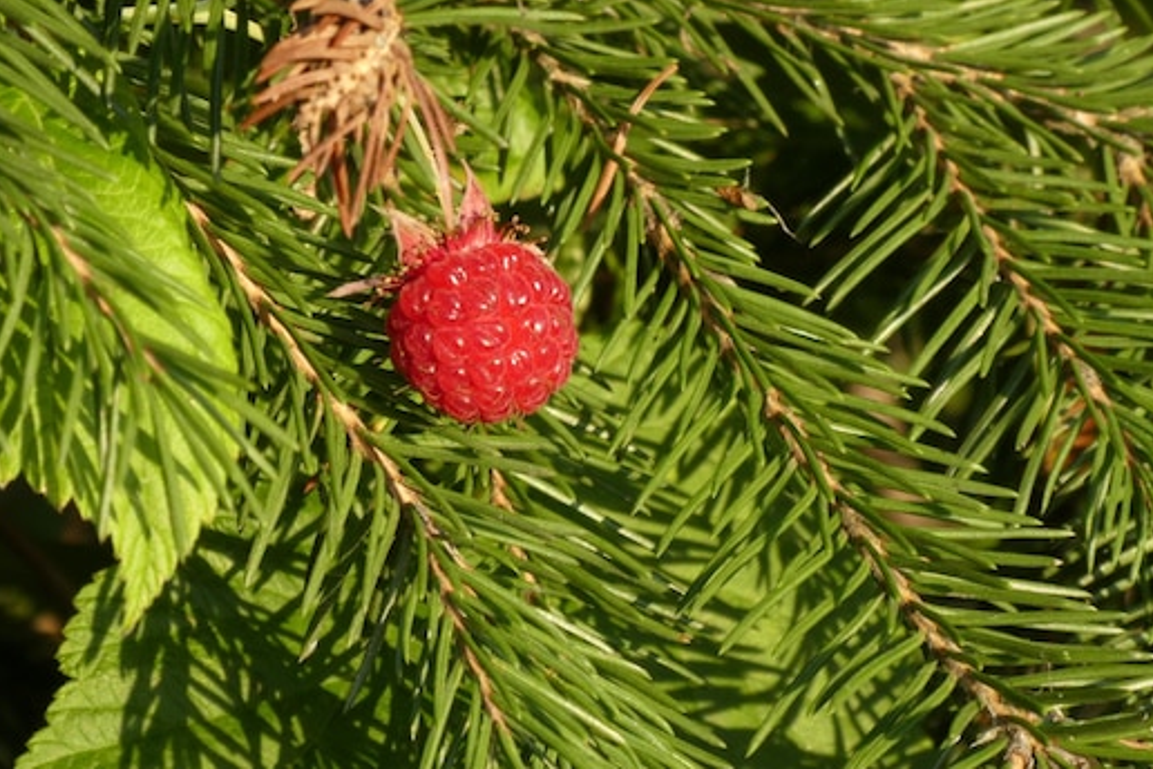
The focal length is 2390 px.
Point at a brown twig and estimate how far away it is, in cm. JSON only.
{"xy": [624, 137], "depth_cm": 24.0}
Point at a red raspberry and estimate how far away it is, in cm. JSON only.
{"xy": [479, 318], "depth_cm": 20.9}
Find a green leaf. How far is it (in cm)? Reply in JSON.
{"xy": [141, 394], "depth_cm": 18.7}
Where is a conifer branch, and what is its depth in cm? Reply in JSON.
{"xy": [376, 459], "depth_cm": 21.1}
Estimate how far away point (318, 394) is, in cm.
21.3
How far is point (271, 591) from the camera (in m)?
0.24
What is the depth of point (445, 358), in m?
0.21
